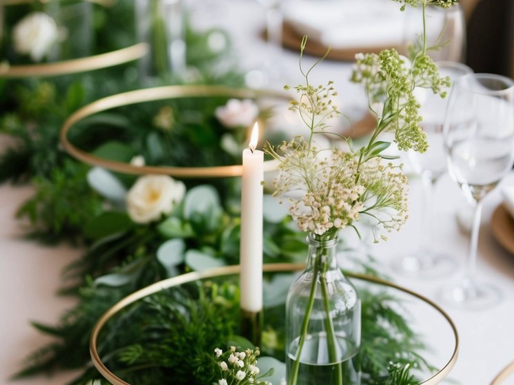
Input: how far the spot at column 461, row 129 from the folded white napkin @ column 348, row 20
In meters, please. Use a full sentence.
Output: The spot at column 461, row 129 and the folded white napkin @ column 348, row 20 are 0.90 meters apart.
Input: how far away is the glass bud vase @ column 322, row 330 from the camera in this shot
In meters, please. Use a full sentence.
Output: The scene depth at the glass bud vase @ column 322, row 330 is 1.10 meters.
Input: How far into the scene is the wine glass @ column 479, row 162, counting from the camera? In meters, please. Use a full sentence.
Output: The image puts the wine glass @ column 479, row 162 at a depth of 1.26 meters.
